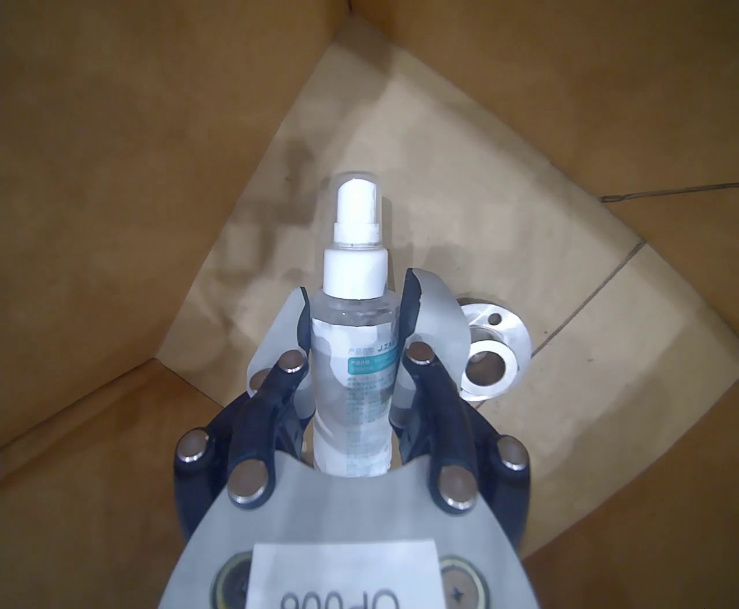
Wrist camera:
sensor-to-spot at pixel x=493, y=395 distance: 6 inches
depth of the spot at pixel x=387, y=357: 4 inches
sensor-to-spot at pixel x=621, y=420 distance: 6 inches
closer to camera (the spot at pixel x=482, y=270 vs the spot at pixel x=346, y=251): The spot at pixel x=346, y=251
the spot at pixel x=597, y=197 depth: 5 inches
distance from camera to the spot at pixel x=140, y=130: 3 inches
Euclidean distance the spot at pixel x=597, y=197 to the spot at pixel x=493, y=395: 4 inches
